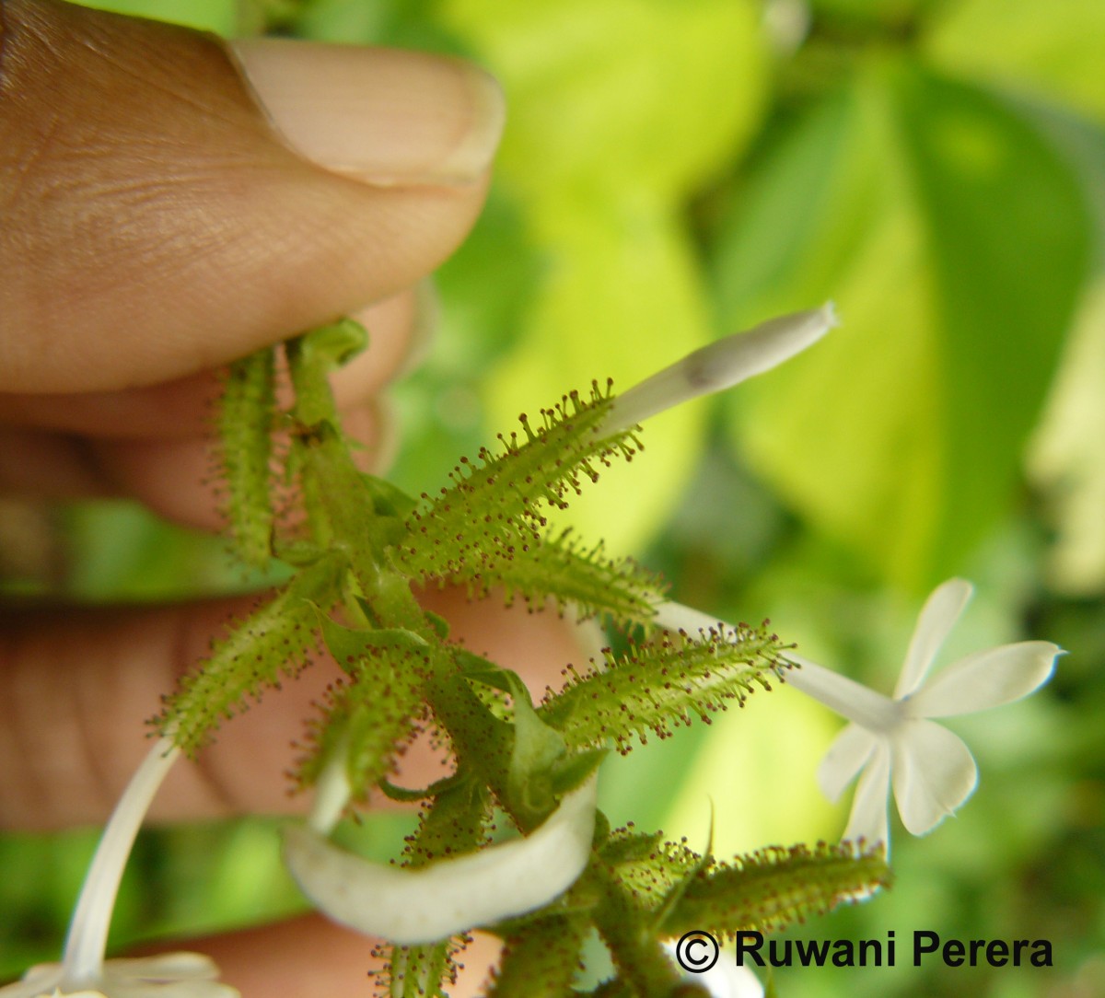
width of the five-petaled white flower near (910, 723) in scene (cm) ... 1.3
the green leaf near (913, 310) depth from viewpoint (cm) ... 14.9
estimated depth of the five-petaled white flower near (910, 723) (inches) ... 2.9
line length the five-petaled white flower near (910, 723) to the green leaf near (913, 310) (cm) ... 8.3
